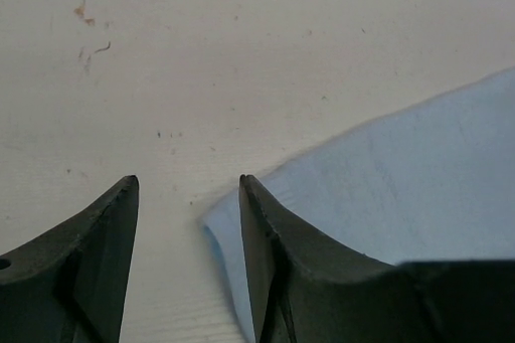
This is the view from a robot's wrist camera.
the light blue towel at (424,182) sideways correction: right by 21.0 cm
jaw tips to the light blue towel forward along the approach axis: 11.6 cm
